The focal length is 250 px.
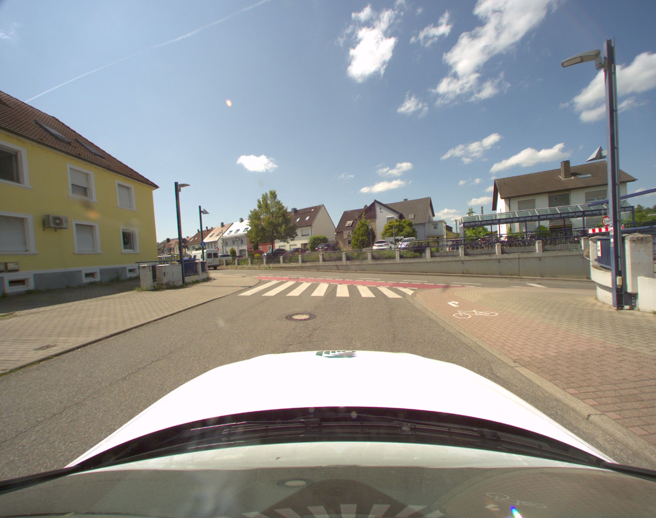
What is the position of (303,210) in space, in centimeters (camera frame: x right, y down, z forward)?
(-695, -1122, 5859)

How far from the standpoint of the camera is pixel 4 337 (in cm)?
483

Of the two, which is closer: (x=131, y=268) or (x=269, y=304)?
(x=269, y=304)

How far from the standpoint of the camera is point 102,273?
14828mm

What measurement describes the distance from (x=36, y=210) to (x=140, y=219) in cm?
646

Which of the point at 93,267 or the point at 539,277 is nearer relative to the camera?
the point at 93,267

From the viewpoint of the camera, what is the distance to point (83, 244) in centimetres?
1405

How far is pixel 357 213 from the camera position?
161ft

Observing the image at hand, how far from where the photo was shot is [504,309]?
20.2ft

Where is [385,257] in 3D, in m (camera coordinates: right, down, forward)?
(4.87, 0.04, 22.49)

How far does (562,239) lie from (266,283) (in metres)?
20.8

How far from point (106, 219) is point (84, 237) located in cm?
179

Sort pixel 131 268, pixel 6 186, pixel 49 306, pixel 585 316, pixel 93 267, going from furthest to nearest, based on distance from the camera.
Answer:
pixel 131 268 > pixel 93 267 > pixel 6 186 > pixel 49 306 > pixel 585 316

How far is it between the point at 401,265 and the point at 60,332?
803 inches

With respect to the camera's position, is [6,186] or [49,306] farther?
[6,186]

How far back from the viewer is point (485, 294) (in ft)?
28.8

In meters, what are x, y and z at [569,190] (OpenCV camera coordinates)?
(29.91, -8.37, 30.95)

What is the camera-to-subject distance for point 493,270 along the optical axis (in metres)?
19.2

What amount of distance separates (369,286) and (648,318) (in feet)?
29.7

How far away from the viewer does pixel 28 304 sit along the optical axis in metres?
8.46

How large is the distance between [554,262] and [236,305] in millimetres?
21693

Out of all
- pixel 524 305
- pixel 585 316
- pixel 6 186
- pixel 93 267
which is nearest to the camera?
pixel 585 316

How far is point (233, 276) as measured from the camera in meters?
19.9
